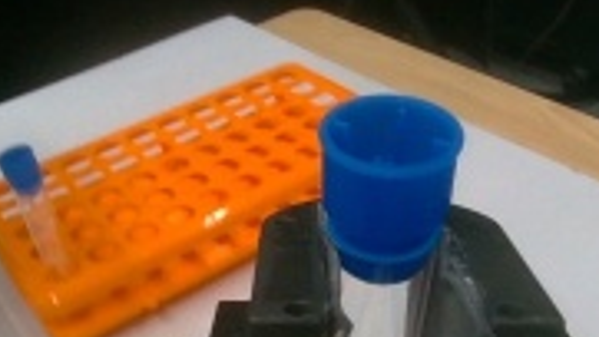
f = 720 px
1. Guess how far the blue cap seen at (x=388, y=186) is from the lens.
a: 0.04 m b: 0.07 m
b
2. From the camera's point of view, is the spot at (x=402, y=74) or the spot at (x=276, y=28) farther away?
a: the spot at (x=276, y=28) b: the spot at (x=402, y=74)
a
3. Looking at this photo, what's the depth of the spot at (x=564, y=100)?
a: 10.23 m b: 3.18 m c: 1.77 m d: 5.70 m
c
4. Depth estimate for the spot at (x=570, y=97), please.
a: 0.91 m b: 1.77 m
b
